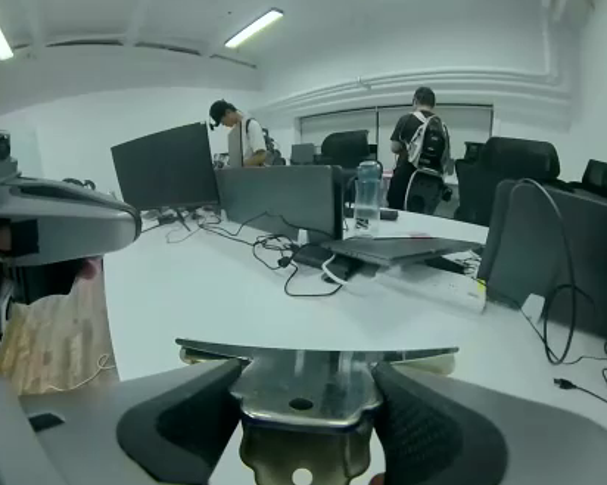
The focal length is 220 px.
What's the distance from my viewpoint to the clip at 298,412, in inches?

3.0 inches.

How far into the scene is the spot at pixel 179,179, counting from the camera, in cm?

95.8 centimetres.

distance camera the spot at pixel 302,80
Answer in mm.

3708 millimetres.

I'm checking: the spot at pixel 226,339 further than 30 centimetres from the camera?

Yes.

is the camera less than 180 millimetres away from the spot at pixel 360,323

No.

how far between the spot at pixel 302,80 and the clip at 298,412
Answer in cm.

479.4 centimetres.

